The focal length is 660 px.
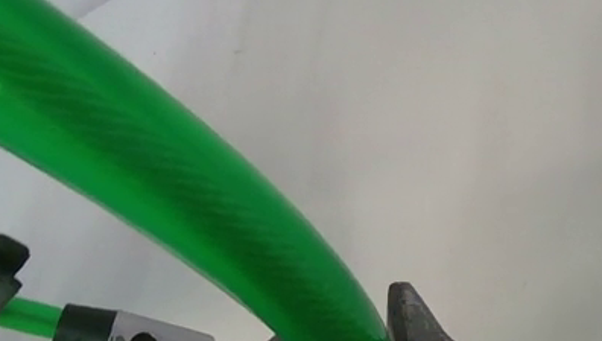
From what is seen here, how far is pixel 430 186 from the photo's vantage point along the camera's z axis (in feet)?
1.026

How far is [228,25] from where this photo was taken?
1.761 feet

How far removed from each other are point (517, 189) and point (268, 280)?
0.756 feet

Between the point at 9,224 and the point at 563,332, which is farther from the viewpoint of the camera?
the point at 9,224

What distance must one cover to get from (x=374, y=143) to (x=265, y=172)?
3.32 inches

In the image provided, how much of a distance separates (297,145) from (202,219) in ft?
1.111

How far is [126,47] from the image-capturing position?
65.8 centimetres

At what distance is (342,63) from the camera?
1.340 ft

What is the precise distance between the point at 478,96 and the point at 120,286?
28.0 centimetres

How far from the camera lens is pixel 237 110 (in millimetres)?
466

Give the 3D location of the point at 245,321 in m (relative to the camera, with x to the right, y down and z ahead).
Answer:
(-0.030, 0.083, 0.357)

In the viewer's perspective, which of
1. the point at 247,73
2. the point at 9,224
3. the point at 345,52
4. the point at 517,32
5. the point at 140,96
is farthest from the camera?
the point at 9,224

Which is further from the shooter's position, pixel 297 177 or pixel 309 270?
pixel 297 177

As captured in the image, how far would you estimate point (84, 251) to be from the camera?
1.716 ft

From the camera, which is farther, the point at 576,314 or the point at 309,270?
the point at 576,314

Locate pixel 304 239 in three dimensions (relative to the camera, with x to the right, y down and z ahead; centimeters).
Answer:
(0.1, 0.8, 7.1)

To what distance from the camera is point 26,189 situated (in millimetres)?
666

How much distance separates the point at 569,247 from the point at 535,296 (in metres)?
0.023

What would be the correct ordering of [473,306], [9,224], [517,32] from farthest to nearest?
[9,224]
[517,32]
[473,306]

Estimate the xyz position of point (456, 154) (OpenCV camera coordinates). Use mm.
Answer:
(75, -8, 311)

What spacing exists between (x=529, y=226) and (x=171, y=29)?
0.428m

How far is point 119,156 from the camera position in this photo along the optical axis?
5.8 cm

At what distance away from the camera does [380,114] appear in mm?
362
